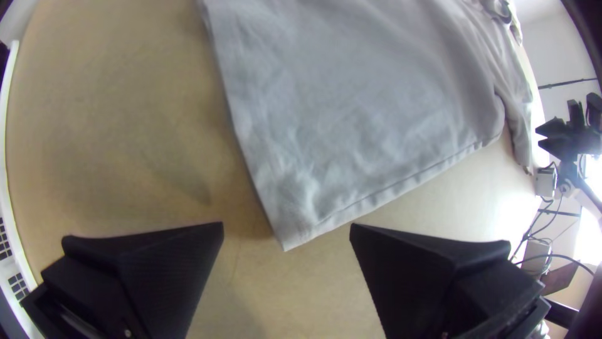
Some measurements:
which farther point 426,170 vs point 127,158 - Point 426,170
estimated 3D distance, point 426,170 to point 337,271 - 109 mm
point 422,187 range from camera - 155 mm
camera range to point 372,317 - 152 mm
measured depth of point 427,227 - 157 mm
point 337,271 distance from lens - 143 mm
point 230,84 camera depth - 127 mm
